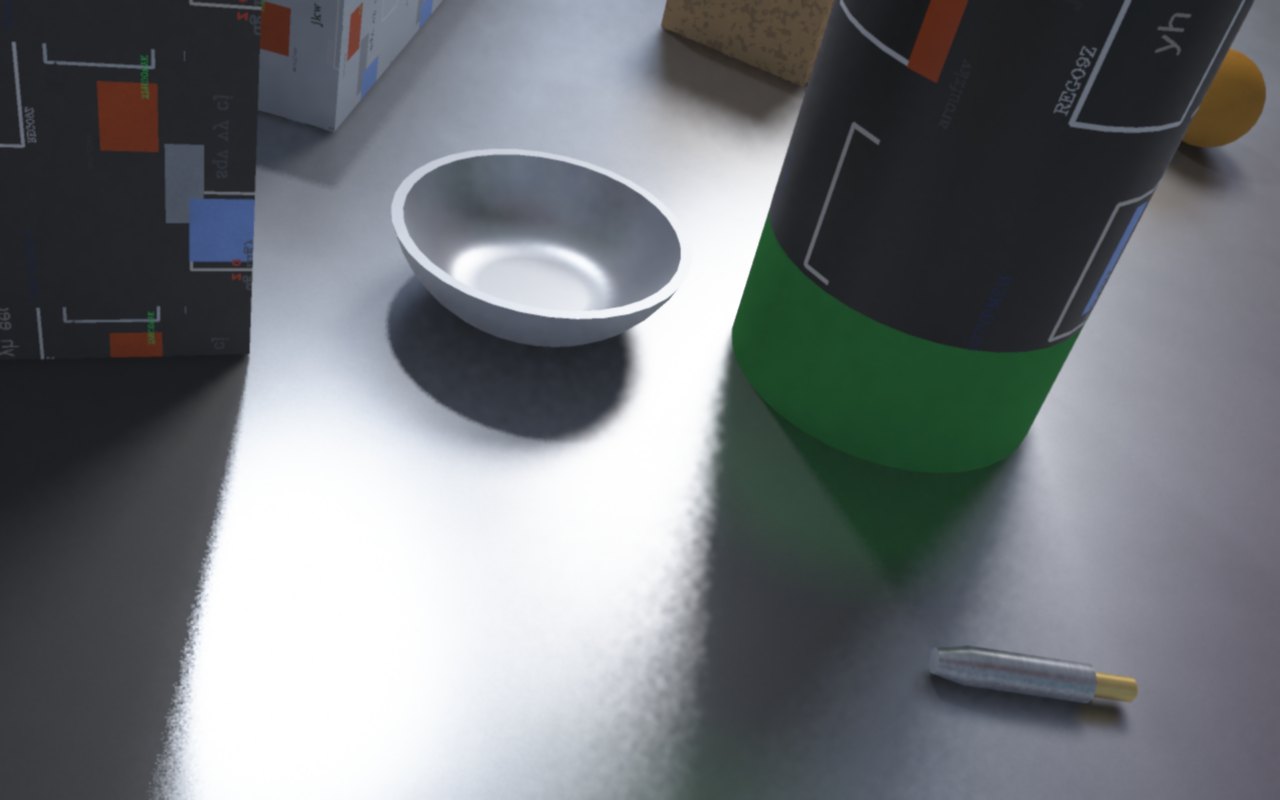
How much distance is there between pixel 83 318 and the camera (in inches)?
11.75

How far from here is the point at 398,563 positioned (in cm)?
27.8

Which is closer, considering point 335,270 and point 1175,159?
point 335,270

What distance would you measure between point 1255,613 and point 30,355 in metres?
0.299

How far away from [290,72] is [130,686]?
0.218m

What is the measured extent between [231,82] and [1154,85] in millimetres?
192

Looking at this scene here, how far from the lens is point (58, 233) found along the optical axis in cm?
28.3

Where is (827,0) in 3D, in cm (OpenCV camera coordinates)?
(6.9, -14.8, 48.6)

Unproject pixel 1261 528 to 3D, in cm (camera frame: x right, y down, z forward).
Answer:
(16.6, 3.4, 35.2)

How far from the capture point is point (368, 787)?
9.29 inches

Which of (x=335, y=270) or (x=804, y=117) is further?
(x=335, y=270)

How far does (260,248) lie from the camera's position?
354mm

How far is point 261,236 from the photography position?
35.8 centimetres

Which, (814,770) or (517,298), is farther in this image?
(517,298)

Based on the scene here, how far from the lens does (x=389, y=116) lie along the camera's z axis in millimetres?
424

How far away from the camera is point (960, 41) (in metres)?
0.274

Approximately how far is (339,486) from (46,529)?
60 millimetres

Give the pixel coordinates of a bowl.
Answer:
(539, 245)
